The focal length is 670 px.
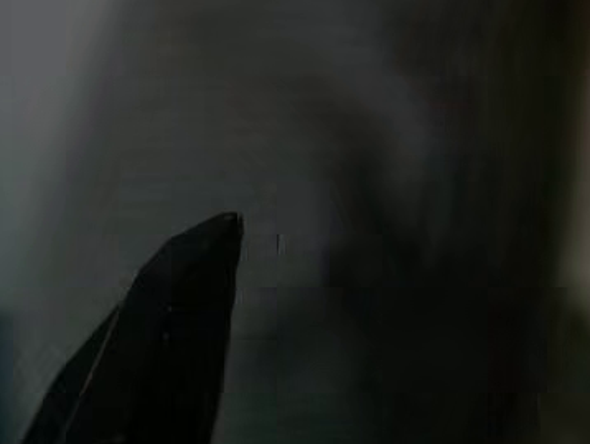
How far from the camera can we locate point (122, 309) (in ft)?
0.248

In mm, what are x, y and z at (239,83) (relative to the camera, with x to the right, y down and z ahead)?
(-11, -27, 128)

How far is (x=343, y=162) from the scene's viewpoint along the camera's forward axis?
121 mm

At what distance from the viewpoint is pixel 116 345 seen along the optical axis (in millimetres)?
73

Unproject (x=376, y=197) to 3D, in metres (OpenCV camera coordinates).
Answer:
(0.014, -0.004, 0.116)

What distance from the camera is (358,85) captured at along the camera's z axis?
12.0 centimetres

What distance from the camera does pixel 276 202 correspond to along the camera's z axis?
0.123 m

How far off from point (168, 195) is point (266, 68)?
0.031 m

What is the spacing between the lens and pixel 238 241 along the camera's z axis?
0.096m

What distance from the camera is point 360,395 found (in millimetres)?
107

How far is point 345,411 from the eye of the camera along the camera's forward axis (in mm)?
106

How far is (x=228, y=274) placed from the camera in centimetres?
9.2

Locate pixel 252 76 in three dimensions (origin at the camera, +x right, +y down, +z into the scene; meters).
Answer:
(-0.008, -0.028, 0.127)
